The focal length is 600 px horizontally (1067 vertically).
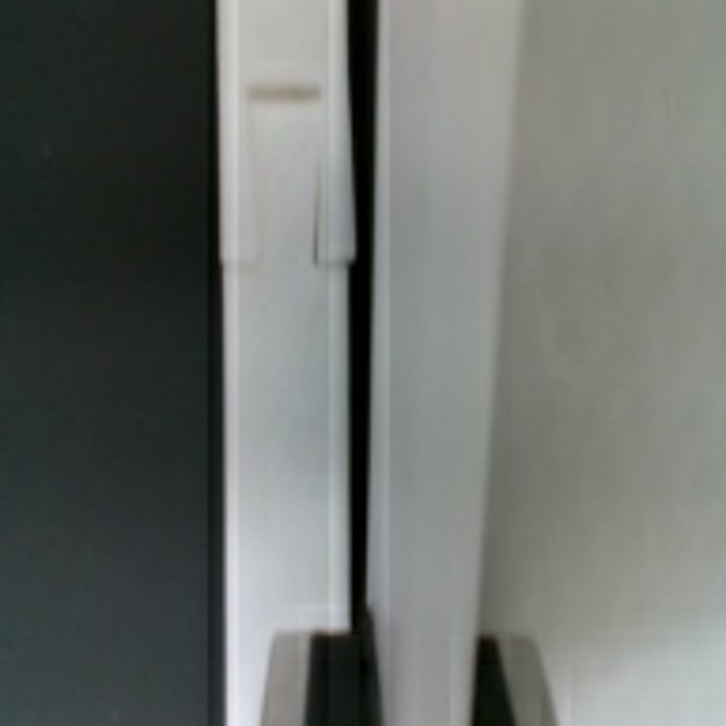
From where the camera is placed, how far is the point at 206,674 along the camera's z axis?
129 mm

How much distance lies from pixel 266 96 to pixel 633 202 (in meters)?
0.076

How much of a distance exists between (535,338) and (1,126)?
0.112 metres

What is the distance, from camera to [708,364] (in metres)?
0.125

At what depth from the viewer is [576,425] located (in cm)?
12.5

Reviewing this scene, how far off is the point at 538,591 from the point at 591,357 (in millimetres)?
30

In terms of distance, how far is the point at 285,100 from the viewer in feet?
0.323

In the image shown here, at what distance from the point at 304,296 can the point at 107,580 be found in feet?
0.198

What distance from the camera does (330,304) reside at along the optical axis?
4.00 inches

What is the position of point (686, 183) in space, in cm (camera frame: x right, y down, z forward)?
(6.6, -2.1, 12.3)

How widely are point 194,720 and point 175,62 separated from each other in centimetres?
7.8

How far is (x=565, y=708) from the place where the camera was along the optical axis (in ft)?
0.418

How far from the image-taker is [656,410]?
125 millimetres

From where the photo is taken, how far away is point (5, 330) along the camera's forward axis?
0.124 metres

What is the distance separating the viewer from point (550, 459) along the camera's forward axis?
4.91 inches

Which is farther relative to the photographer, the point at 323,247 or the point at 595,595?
the point at 595,595

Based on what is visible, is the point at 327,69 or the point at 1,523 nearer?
the point at 327,69

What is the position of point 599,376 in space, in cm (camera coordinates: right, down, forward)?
(4.9, 0.2, 12.4)

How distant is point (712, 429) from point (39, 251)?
0.141 m

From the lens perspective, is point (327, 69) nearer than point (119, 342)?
Yes

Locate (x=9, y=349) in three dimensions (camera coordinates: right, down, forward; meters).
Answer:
(-0.073, -0.002, 0.124)
